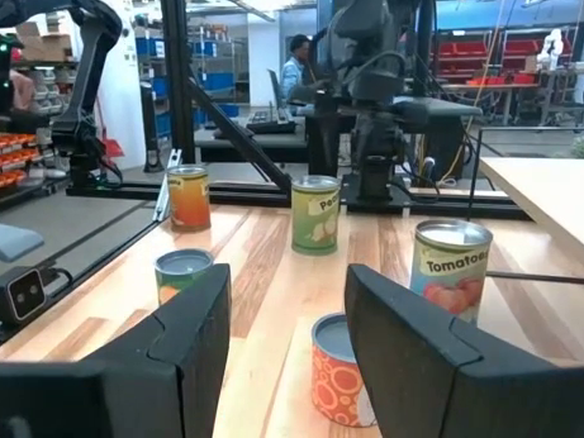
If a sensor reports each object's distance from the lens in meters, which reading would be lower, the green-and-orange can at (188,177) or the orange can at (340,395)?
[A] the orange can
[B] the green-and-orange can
[A] the orange can
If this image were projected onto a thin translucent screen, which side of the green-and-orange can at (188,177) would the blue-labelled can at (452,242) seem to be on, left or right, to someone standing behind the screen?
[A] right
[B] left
[B] left
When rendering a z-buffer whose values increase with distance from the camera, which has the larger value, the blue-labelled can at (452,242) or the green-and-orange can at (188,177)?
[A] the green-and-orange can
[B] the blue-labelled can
[A] the green-and-orange can
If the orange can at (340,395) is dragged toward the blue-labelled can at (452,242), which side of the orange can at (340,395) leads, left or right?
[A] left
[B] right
[B] right
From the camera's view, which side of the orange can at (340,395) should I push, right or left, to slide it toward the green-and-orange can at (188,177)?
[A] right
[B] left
[A] right
